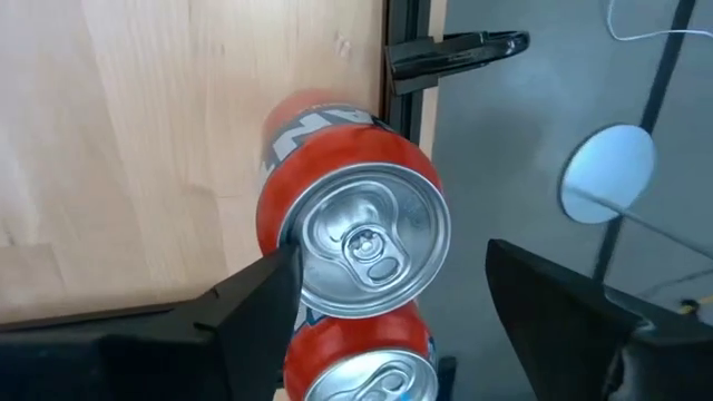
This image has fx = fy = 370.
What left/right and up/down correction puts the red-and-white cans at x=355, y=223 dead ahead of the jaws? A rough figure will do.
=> 1 cm to the left, 1 cm up
